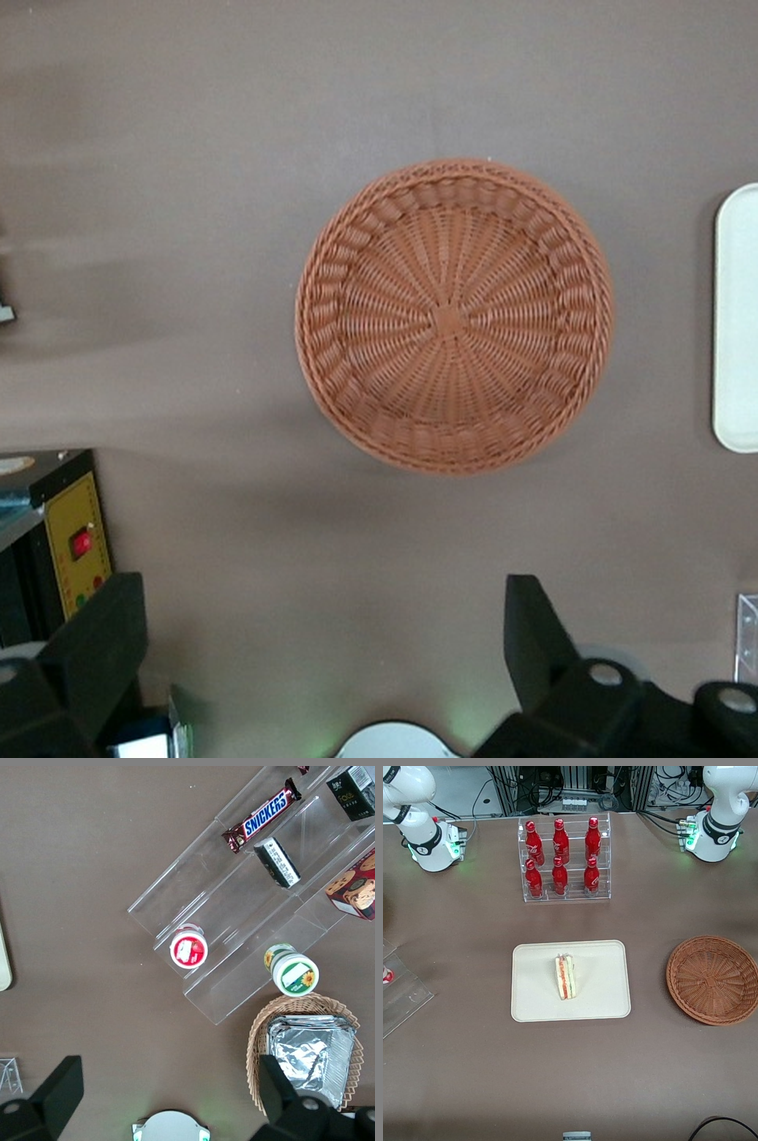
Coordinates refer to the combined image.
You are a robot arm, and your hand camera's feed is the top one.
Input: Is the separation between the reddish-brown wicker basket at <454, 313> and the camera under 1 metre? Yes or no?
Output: yes
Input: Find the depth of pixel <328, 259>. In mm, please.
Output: Approximately 570 millimetres.
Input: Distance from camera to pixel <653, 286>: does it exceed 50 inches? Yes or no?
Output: no
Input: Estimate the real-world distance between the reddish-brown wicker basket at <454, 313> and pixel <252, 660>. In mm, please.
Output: Best guess: 468 millimetres.
